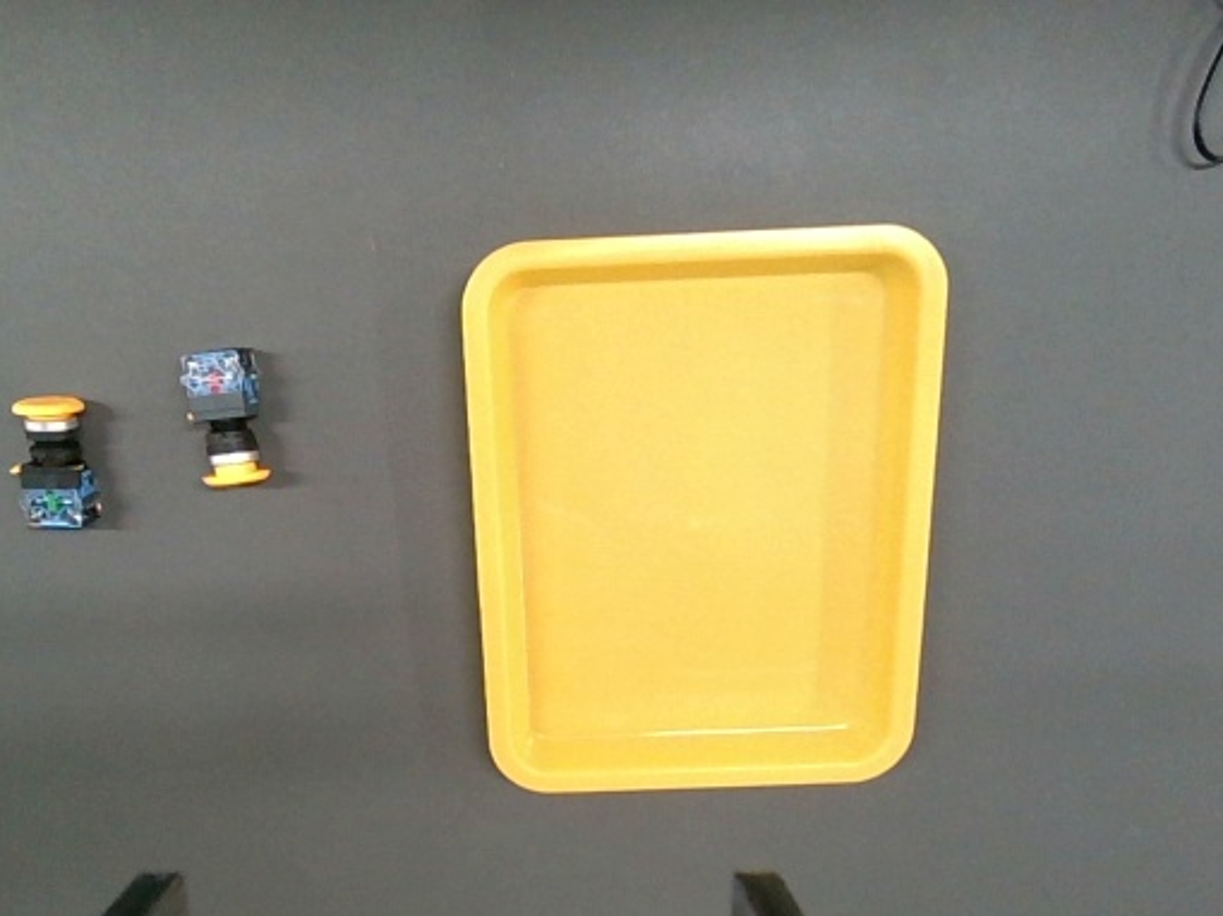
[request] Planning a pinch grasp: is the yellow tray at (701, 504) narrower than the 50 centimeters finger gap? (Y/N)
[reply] Y
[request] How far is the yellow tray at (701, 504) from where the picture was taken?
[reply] 56.5 centimeters
